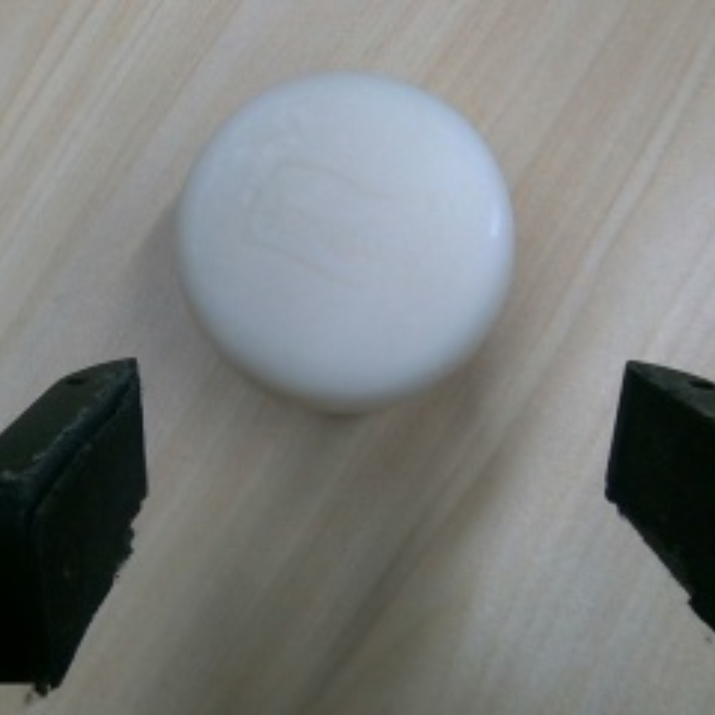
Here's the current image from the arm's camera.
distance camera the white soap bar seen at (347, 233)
116 mm
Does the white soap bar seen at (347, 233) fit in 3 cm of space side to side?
No
